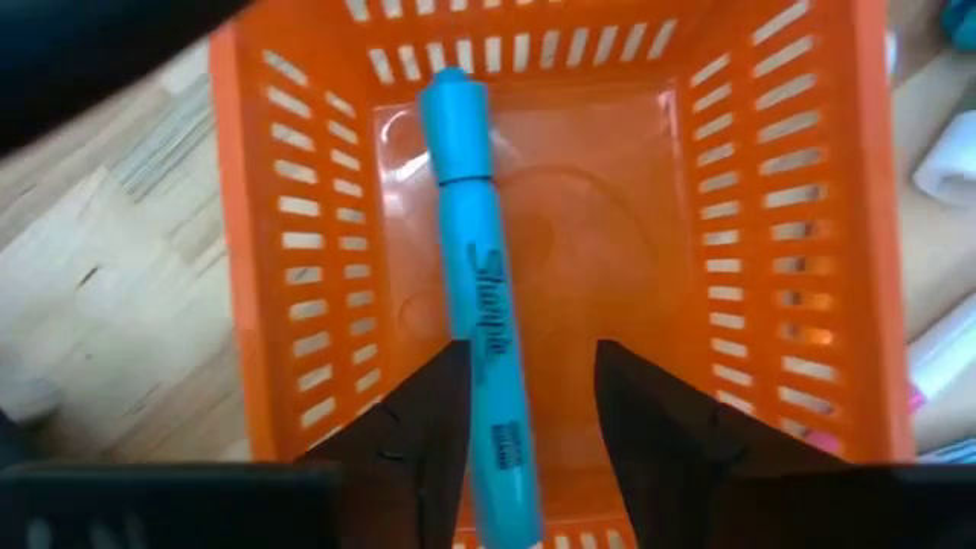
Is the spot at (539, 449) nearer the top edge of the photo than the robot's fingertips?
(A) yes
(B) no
B
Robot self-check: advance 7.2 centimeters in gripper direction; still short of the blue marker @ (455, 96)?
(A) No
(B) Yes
A
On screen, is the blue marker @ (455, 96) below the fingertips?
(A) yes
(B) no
B
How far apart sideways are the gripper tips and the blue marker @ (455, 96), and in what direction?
left by 19 millimeters
